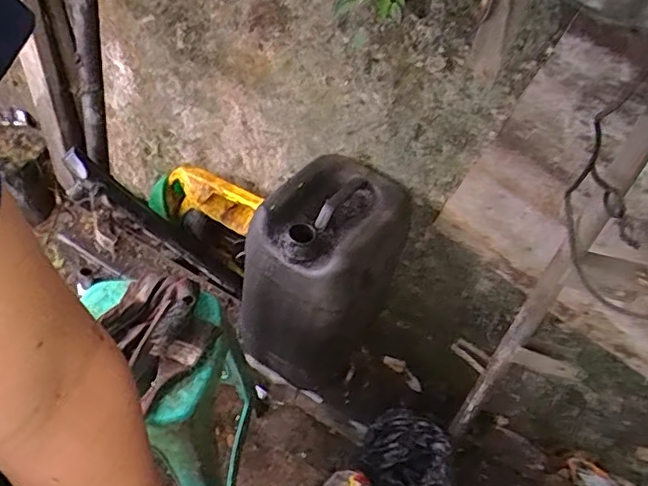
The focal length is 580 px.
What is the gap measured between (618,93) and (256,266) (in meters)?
0.61

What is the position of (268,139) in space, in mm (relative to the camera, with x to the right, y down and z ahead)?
(-113, -211, 1183)

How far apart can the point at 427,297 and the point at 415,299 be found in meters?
0.04

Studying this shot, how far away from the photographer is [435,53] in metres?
0.90

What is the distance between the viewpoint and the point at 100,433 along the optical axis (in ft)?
1.08

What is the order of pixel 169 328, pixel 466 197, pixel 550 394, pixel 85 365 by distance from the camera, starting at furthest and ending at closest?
pixel 550 394
pixel 466 197
pixel 169 328
pixel 85 365

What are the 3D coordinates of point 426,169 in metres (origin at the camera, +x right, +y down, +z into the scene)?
(0.183, -0.131, 1.038)

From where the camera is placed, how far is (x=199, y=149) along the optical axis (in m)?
1.35

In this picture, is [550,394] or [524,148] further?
[550,394]

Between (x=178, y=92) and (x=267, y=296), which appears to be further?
(x=178, y=92)

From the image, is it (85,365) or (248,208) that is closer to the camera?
(85,365)

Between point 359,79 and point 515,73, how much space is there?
0.26m

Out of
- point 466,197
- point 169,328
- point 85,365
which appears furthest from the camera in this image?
point 466,197

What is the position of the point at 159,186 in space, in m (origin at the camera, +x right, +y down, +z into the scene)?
(-0.388, -0.133, 1.369)

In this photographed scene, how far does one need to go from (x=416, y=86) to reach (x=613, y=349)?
1.933ft

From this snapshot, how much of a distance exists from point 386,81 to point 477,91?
157 millimetres

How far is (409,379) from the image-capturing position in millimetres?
1358

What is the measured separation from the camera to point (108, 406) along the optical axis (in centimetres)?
33.2

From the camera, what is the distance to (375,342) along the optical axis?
4.658 ft

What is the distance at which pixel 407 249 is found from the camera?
46.95 inches

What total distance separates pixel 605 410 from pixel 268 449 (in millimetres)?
696

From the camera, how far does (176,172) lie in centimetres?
133.9

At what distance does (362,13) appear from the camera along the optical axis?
0.90 metres
